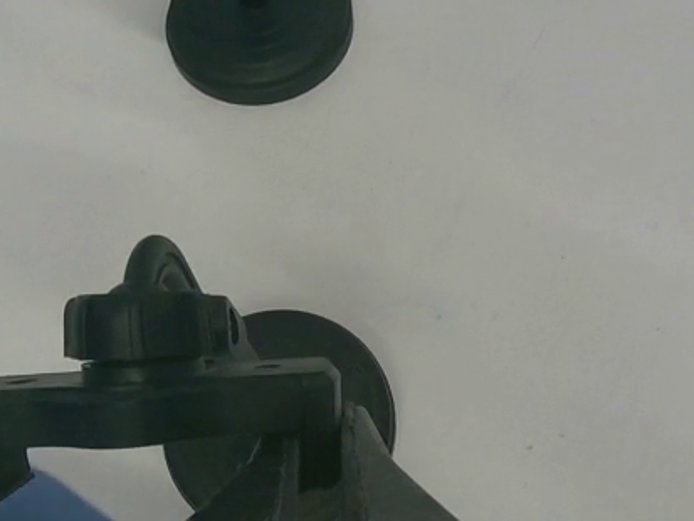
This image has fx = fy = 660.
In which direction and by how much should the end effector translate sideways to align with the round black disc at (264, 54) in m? left: 0.035
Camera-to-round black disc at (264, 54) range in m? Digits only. 0.372
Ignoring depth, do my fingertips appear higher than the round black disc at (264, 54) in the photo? no
